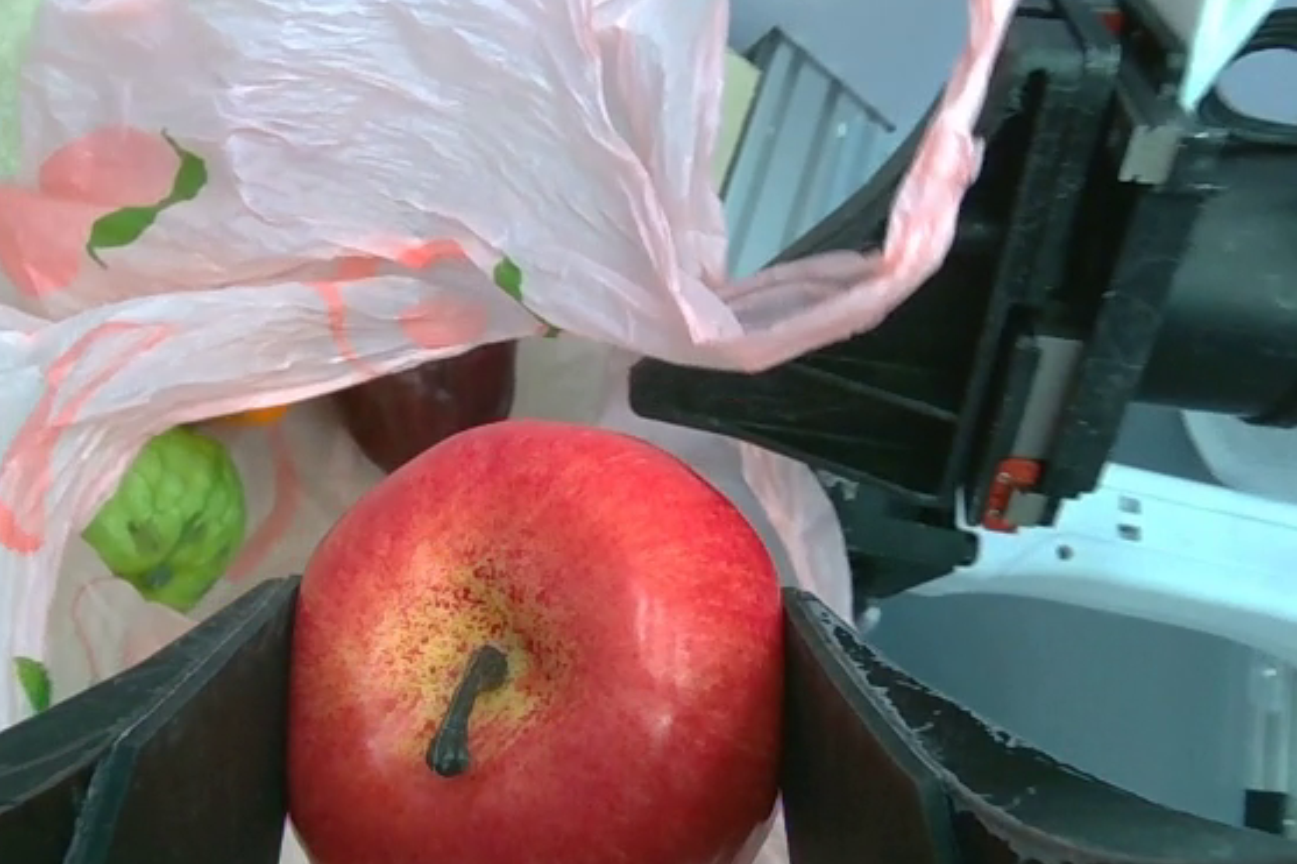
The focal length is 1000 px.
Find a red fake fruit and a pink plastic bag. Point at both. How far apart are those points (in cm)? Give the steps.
Red fake fruit: at (536, 692), depth ≈ 11.6 cm
Pink plastic bag: at (410, 110), depth ≈ 23.5 cm
Gap across the image ≈ 11.3 cm
Depth gap = 23.5 - 11.6 = 11.9 cm
Straight-line distance = √(gap across the image² + depth gap²) = √(11.3² + 11.9²) = 16.4 cm
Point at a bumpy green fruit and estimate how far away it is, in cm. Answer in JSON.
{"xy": [168, 518], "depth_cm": 30.8}
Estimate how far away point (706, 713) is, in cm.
11.5
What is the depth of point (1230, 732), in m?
0.669
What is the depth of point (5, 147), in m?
0.360
